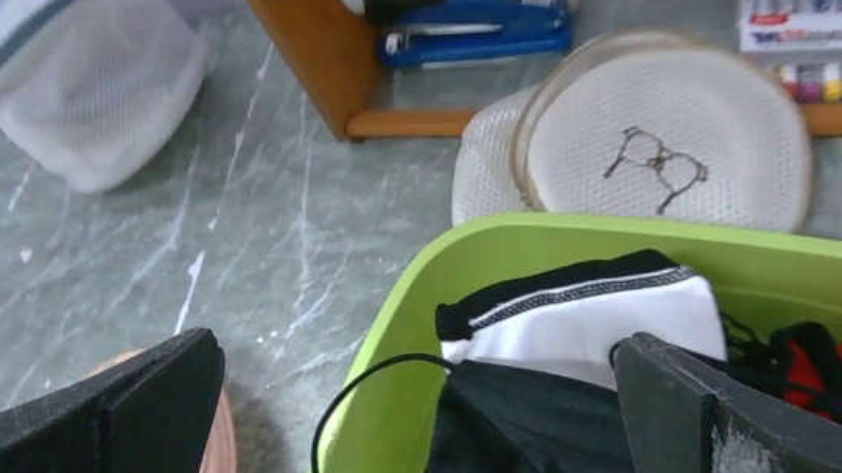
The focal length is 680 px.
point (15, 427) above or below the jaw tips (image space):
below
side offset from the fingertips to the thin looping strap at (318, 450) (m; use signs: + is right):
-0.054
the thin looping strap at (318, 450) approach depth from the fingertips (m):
0.055
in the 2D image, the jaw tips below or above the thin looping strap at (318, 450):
above
